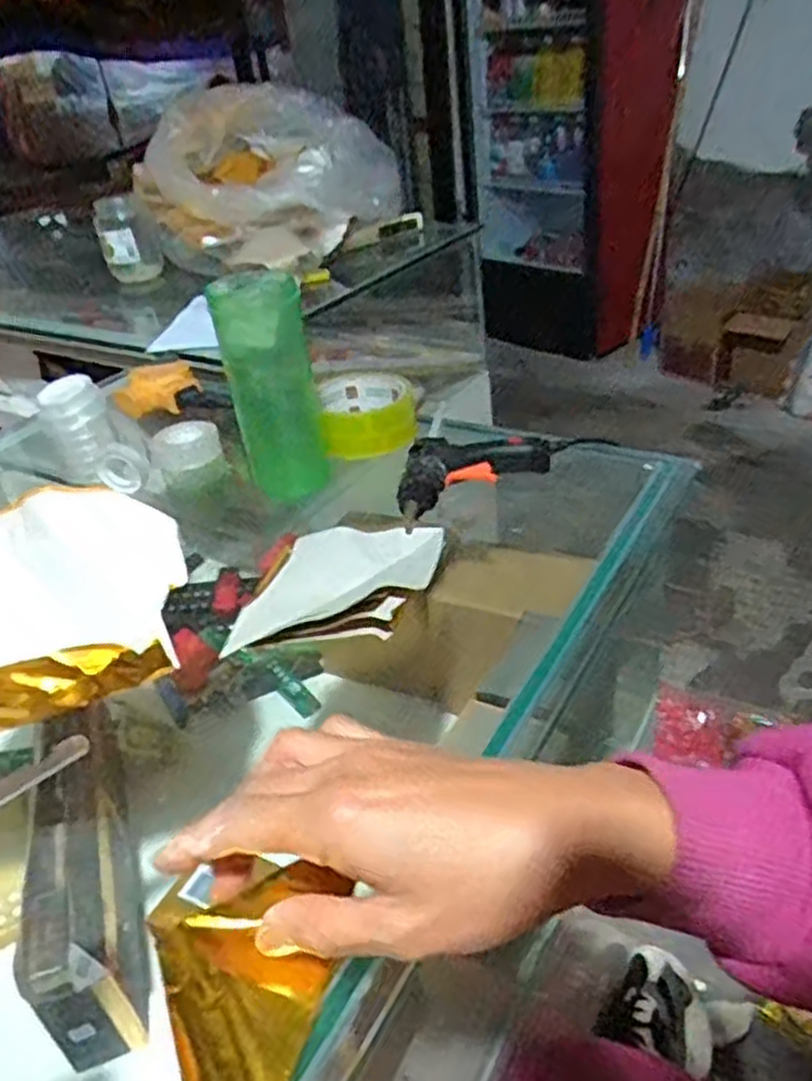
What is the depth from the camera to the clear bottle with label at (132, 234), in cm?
115.2
